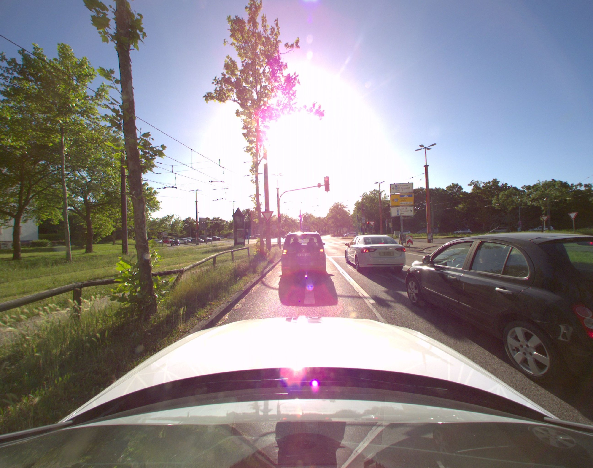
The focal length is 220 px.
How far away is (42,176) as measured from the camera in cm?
2217

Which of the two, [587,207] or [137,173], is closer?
[137,173]

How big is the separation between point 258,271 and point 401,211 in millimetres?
18421

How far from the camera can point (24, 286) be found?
6681 millimetres

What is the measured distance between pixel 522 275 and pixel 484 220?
71.9m

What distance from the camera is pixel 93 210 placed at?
3069 cm

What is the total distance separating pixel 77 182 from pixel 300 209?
200ft

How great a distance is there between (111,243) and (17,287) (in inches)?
2181

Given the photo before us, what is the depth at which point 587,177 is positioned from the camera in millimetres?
31127

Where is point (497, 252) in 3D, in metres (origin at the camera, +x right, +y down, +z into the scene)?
(2.84, 0.28, 3.19)

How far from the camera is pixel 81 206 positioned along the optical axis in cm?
2723

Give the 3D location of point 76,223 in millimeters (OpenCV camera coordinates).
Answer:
(-35600, -1395, 35198)

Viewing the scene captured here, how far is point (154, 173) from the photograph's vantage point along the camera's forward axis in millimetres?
3785

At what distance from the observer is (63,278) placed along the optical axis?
25.3ft

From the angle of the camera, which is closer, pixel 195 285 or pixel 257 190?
pixel 195 285

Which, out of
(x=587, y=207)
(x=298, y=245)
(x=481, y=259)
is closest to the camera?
(x=481, y=259)

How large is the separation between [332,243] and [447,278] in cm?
3203

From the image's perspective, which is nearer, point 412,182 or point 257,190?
point 257,190

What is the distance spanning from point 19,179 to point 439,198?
76.8 m

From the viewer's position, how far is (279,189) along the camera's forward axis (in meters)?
40.6

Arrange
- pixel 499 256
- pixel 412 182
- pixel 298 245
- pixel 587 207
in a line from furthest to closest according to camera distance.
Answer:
pixel 587 207, pixel 412 182, pixel 298 245, pixel 499 256

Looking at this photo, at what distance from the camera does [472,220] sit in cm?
6129

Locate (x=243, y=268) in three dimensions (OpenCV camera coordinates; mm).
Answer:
(-2183, 1345, 8421)
